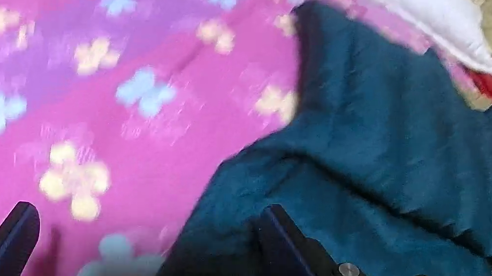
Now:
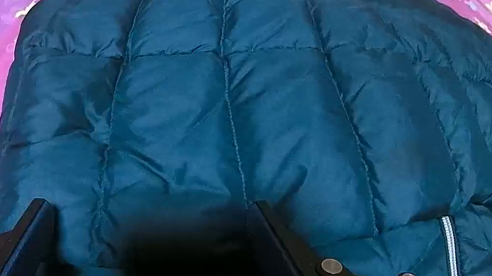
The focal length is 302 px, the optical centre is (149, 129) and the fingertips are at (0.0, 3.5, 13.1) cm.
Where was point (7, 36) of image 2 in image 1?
[250, 1]
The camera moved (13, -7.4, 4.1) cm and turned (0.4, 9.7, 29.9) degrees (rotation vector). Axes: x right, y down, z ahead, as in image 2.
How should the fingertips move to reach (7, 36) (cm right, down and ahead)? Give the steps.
Match in image 1: (250, 1)
Lens distortion: too large to triangulate
Depth ≈ 29.1 cm
Right of the camera ≈ -15.5 cm
Down from the camera ≈ -10.2 cm
Offset = (right, down, depth) − fingertips = (-15.5, -10.2, 29.1) − (0.0, 3.5, 13.1) = (-15.5, -13.7, 16.0) cm
Between the fingers? no
